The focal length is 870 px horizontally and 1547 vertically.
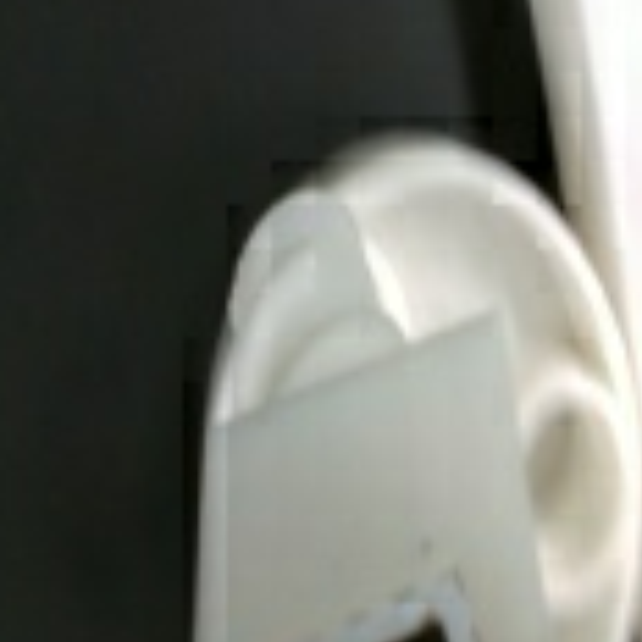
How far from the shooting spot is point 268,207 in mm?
213

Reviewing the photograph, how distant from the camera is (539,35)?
0.210 m

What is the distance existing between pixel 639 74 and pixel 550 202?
3.6cm

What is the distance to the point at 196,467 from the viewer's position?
0.218m

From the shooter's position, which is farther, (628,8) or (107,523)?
(107,523)

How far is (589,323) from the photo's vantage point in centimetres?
19.5

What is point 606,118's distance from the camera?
18.9 cm

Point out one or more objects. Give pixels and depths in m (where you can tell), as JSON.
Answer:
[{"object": "held leg", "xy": [390, 633]}, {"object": "long white rail", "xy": [611, 163], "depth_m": 0.190}]

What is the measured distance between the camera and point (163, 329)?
0.214 m

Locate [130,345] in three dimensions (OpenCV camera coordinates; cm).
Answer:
(-4.7, 0.3, 21.3)

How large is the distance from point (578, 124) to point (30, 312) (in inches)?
5.16

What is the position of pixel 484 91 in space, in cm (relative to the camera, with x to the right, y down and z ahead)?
(4.0, -3.2, 21.6)

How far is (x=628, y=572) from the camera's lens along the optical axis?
0.197 m

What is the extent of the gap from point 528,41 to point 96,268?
110 mm

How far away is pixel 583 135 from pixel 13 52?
0.431 feet

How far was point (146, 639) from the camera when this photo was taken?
22.1cm
